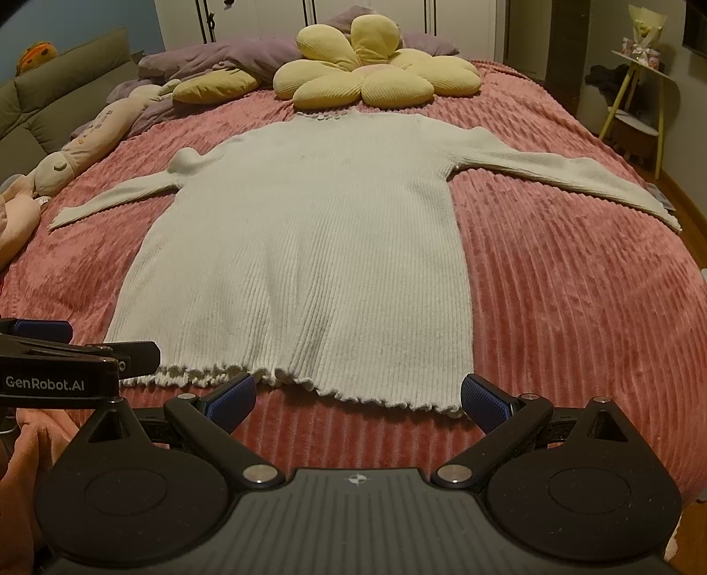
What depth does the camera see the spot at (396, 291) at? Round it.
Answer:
Depth: 27 centimeters.
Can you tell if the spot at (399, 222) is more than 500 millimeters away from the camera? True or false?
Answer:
False
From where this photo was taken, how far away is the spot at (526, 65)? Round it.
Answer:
Roughly 277 centimeters.
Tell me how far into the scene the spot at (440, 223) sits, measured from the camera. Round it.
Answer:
The camera is 32 centimeters from the spot at (440, 223).
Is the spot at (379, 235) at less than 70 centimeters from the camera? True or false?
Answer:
True
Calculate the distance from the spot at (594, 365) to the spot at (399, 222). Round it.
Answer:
Roughly 23 centimeters in a straight line.
